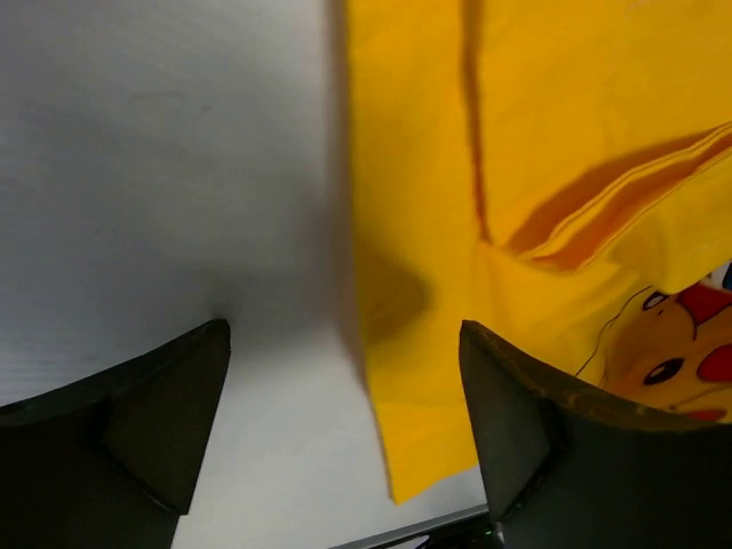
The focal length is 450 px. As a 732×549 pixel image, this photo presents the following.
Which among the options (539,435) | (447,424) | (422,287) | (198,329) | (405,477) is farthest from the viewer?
(405,477)

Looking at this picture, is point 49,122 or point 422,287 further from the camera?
point 422,287

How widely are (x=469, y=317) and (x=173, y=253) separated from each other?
130 mm

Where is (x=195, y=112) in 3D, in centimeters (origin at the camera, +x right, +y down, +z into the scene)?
(-3.7, -3.7, 10.0)

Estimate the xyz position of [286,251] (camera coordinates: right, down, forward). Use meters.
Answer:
(-0.022, -0.009, 0.139)

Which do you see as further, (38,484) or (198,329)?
(198,329)

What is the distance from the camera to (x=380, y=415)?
9.30 inches

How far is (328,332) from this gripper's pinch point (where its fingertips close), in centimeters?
2.6

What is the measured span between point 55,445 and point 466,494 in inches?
17.29

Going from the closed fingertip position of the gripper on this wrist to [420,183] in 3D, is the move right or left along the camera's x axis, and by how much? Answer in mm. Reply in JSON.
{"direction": "right", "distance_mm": 25}

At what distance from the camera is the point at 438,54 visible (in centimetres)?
11.3

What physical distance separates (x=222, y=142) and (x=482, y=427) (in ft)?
0.32

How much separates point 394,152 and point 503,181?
0.05 m

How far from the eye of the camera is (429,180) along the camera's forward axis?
141 mm

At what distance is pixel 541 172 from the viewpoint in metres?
0.16

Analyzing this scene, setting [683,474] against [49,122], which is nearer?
[683,474]

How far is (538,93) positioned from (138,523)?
0.496 feet

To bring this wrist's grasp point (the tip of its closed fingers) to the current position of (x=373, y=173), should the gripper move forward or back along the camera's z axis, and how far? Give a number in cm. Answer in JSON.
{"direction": "back", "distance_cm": 1.9}

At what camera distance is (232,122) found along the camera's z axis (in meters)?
0.11

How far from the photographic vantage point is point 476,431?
0.12 meters

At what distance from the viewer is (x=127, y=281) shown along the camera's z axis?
0.12 m

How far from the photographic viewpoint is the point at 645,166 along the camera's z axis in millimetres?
170

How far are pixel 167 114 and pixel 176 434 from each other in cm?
7.4

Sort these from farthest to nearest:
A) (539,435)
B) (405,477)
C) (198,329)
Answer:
1. (405,477)
2. (198,329)
3. (539,435)

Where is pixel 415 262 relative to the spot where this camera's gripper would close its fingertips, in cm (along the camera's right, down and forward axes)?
(2.7, -2.3, 1.6)

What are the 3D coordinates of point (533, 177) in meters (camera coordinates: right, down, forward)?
(0.063, -0.036, 0.159)

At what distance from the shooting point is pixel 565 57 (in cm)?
12.9
